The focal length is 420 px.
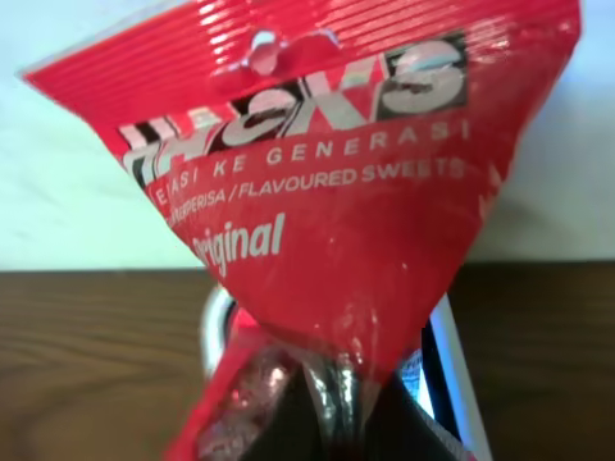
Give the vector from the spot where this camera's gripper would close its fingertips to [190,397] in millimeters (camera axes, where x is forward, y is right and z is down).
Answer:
(140, -71, 58)

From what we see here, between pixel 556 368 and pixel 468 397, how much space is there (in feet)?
0.297

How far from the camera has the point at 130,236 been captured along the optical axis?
260 mm

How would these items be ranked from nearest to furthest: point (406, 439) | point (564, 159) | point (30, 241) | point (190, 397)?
point (406, 439), point (564, 159), point (190, 397), point (30, 241)

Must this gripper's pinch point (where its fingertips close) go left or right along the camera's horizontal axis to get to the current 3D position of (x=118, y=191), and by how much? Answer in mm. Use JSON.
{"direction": "left", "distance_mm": 104}

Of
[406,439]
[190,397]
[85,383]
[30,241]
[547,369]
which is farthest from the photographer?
[30,241]

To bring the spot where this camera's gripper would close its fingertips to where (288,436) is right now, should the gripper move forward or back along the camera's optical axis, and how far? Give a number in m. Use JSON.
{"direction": "back", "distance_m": 0.036}

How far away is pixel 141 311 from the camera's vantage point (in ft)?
0.905

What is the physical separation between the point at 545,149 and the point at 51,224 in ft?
0.891

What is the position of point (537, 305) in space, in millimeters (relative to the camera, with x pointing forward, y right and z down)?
(207, 119, 39)

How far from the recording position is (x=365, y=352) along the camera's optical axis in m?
0.077

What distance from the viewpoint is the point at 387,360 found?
77 millimetres

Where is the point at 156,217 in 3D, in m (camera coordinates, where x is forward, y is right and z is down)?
(0.238, -0.083, -0.008)

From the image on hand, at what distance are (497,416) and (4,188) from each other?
0.278 meters

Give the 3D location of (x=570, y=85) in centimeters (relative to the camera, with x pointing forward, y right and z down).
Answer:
(13.0, 8.7, -4.8)

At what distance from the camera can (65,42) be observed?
5.79 inches

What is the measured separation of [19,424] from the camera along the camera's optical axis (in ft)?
0.842

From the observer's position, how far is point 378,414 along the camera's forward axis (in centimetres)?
6.6

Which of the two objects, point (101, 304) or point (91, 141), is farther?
point (101, 304)

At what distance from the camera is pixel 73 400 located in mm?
255

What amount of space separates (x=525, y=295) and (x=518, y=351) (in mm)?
31

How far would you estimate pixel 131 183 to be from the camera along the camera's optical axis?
0.214 meters

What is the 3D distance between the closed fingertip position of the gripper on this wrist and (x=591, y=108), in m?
0.126

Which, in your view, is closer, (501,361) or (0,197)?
(501,361)

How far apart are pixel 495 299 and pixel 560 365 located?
0.043 m

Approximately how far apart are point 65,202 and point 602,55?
25.6cm

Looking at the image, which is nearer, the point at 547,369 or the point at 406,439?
the point at 406,439
